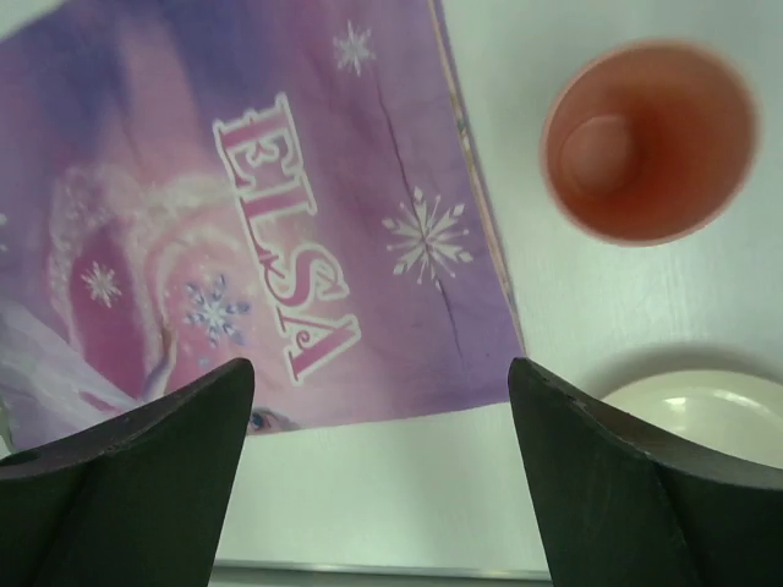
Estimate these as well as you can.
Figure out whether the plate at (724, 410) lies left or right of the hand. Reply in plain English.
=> With respect to the fingers, the plate at (724, 410) is located on the right.
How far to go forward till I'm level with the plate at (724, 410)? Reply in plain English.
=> For the fingertips to be even with the plate at (724, 410), the arm must advance 7.7 centimeters.
